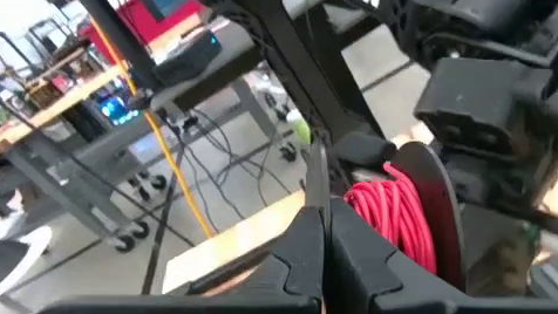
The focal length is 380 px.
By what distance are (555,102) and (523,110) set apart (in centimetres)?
1.5

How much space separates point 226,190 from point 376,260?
2284 mm

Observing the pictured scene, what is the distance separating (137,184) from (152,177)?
0.403 feet

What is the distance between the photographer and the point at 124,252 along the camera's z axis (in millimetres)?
2453

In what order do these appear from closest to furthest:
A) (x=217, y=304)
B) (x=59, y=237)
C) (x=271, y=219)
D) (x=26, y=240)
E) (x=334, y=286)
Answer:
(x=217, y=304) < (x=334, y=286) < (x=271, y=219) < (x=26, y=240) < (x=59, y=237)

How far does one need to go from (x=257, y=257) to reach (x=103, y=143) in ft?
5.86

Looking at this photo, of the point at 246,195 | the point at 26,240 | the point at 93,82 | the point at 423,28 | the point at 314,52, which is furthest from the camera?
the point at 246,195

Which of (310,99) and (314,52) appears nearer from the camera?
(310,99)

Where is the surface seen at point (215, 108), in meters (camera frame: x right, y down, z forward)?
(-0.358, -0.274, 2.146)

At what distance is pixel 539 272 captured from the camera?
36.2 centimetres

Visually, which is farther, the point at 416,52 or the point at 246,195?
the point at 246,195

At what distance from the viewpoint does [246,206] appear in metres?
2.06

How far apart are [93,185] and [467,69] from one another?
8.210 ft

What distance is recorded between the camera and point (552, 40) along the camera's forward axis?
21.0 centimetres

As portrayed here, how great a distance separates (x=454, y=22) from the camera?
227 millimetres

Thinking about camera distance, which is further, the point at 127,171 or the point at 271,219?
the point at 127,171

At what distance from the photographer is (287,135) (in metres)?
2.36

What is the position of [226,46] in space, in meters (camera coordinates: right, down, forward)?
(-0.114, -0.243, 0.832)

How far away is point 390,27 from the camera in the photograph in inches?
10.69

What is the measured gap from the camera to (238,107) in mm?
2111

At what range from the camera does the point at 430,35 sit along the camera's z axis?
9.59 inches

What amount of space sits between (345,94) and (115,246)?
2.12 metres

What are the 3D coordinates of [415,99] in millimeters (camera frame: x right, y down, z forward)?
(771, -327, 2115)
